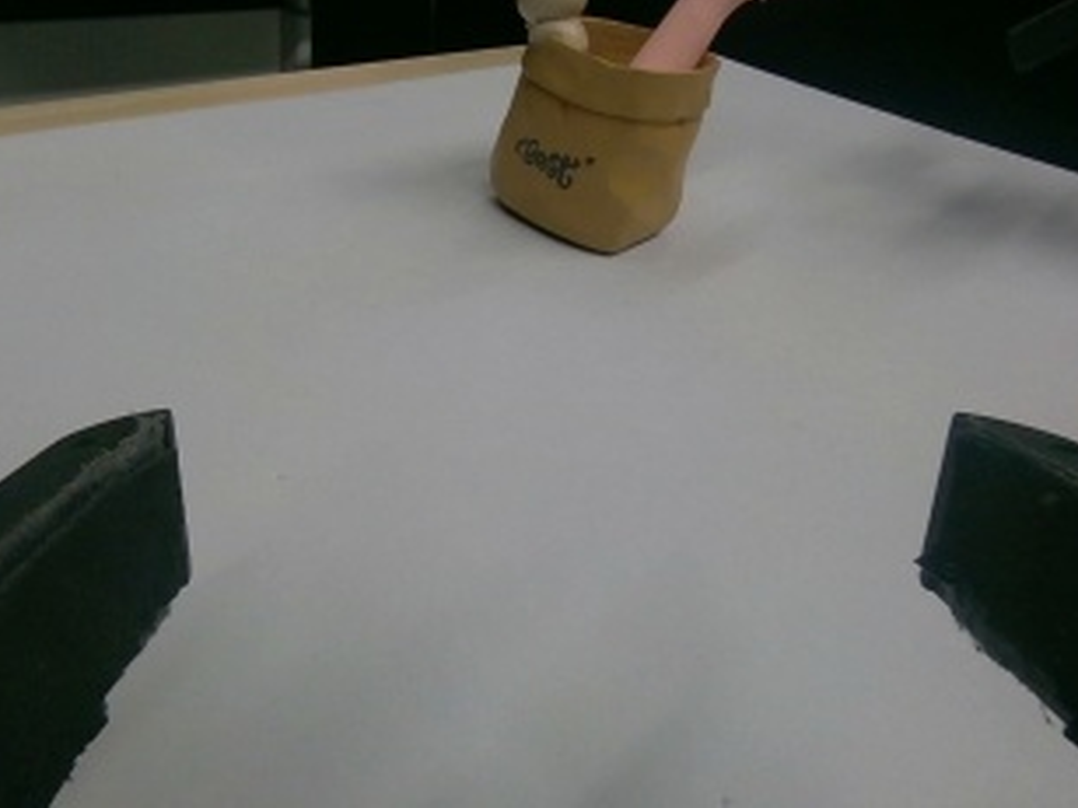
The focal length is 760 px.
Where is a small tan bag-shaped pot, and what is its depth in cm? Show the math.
Location: (596, 134)
Endpoints: (511, 105), (684, 160)
Size in the image = sqrt((684 - 511)^2 + (160 - 105)^2) = 182 px
Physical size: about 7.5 cm
Distance from the camera = focal length * physical size / size in the image = 760 * 7.5 / 182 = 31.3 cm
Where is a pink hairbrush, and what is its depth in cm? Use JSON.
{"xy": [701, 26], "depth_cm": 31.5}
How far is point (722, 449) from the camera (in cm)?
23.4
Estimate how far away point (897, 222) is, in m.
0.42
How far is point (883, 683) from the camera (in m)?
0.17
